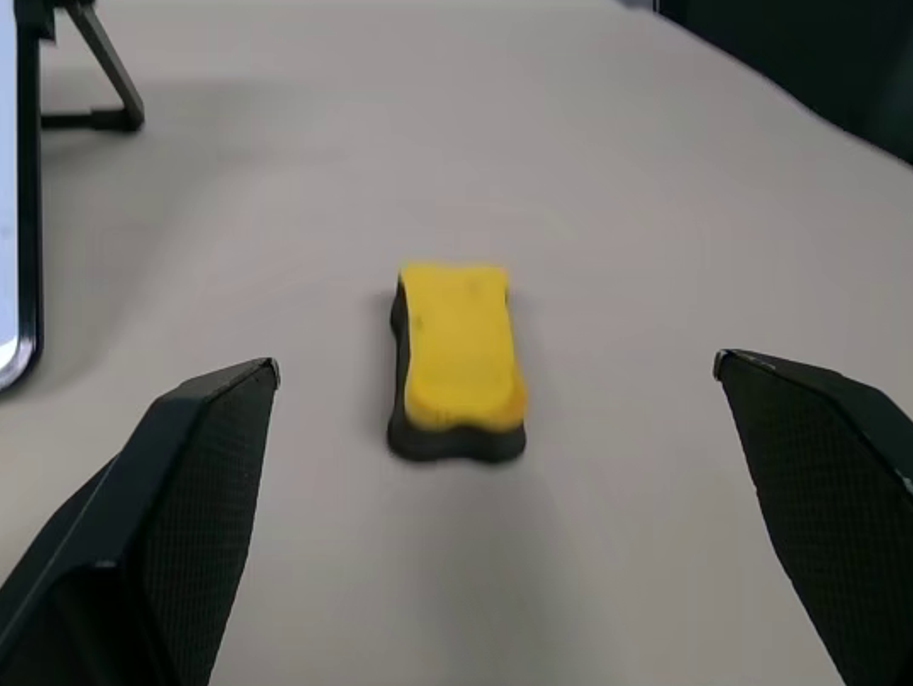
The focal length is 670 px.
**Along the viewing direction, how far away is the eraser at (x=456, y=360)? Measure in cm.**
~19.4 centimeters.

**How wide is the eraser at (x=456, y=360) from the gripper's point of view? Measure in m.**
~0.035 meters.

